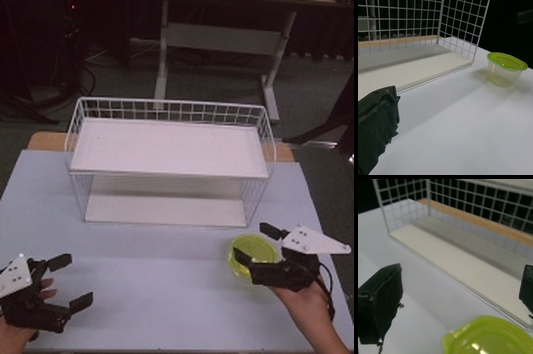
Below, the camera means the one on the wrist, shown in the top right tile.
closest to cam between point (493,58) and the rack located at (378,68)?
The rack located at (378,68), it seems.
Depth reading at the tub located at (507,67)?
I'd estimate 362 mm.
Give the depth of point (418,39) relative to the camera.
I'd estimate 598 mm.
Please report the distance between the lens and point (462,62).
Around 455 mm.
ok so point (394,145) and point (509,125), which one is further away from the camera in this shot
Point (509,125).
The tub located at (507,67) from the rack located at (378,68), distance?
That's roughly 284 mm.
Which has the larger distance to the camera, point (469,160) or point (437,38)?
Point (437,38), it's more distant.
